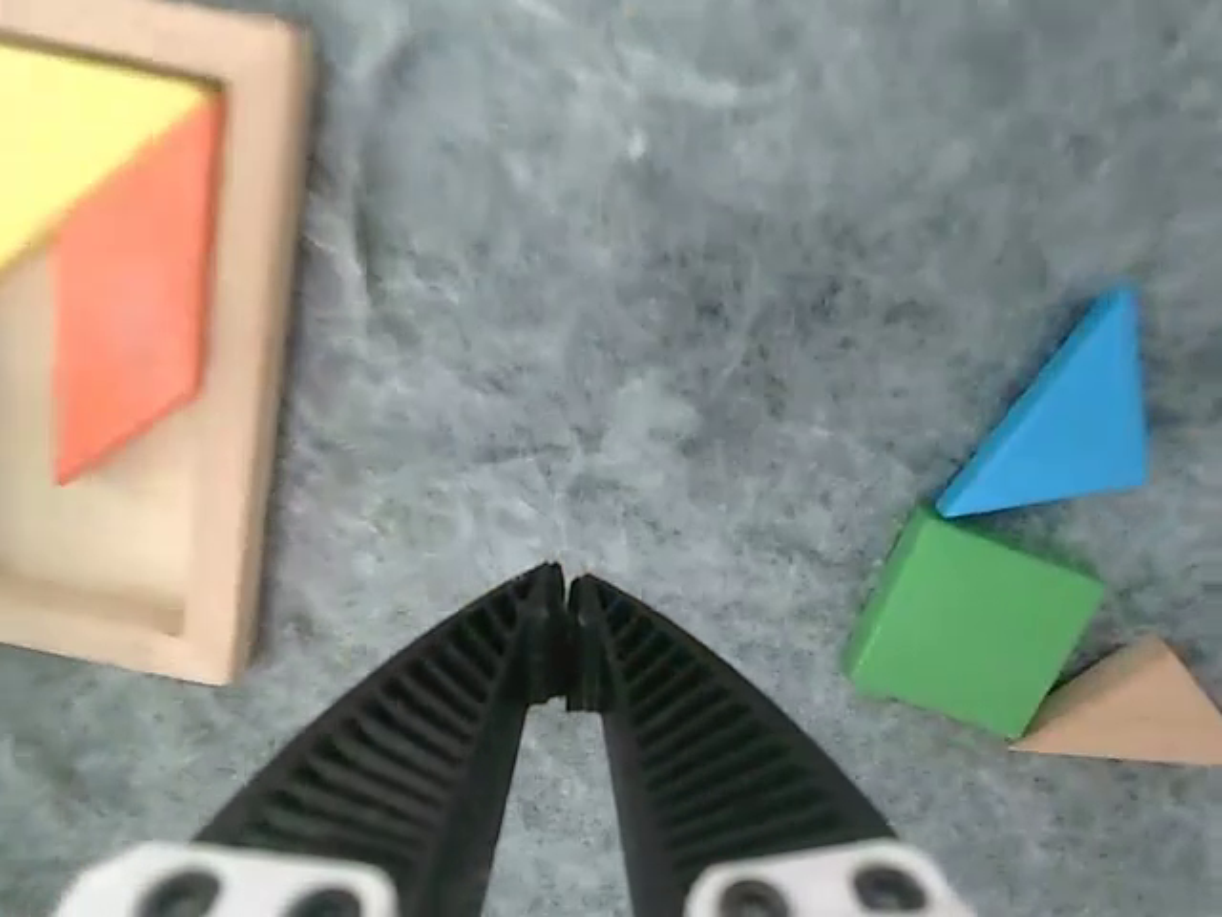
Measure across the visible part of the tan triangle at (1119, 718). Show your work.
Real span ~ 2.3 cm
Opposite edges: (1116, 760), (1125, 645)
Span in pixels = sqrt((1125 - 1116)**2 + (760 - 645)**2) = 115 px
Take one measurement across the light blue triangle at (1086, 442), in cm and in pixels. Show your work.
Real span ~ 2.5 cm
Opposite edges: (1023, 392), (1138, 484)
Span in pixels = sqrt((1138 - 1023)**2 + (484 - 392)**2) = 147 px
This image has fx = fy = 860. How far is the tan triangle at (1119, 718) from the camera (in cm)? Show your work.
Distance = focal length * real span / span in pixels = 860 * 2.3 / 115 = 17.2 cm
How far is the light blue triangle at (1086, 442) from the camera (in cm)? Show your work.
Distance = focal length * real span / span in pixels = 860 * 2.5 / 147 = 14.6 cm
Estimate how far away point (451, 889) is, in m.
0.08
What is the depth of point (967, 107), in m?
0.14
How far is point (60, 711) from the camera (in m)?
0.18
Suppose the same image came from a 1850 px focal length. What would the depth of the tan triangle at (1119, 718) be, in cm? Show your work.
Distance = focal length * real span / span in pixels = 1850 * 2.3 / 115 = 37.0 cm
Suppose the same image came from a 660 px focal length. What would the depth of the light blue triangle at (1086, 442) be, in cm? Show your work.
Distance = focal length * real span / span in pixels = 660 * 2.5 / 147 = 11.2 cm
